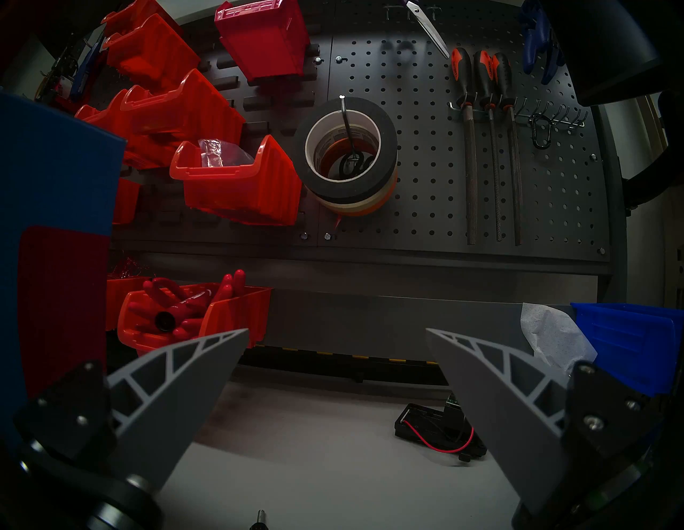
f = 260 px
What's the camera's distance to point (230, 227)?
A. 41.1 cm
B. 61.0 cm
A. 41.1 cm
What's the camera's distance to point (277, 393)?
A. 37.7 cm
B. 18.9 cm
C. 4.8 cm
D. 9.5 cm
A. 37.7 cm
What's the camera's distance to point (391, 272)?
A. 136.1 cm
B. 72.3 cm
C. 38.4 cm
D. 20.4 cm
C. 38.4 cm
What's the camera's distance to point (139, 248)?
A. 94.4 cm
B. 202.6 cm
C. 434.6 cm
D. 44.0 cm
D. 44.0 cm
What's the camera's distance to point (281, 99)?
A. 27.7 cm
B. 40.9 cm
B. 40.9 cm
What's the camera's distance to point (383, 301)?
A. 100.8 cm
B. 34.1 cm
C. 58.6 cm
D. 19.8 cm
B. 34.1 cm
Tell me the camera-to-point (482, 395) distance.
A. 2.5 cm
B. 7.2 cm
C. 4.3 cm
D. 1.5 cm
B. 7.2 cm
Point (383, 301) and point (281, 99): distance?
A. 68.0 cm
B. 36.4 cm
B. 36.4 cm
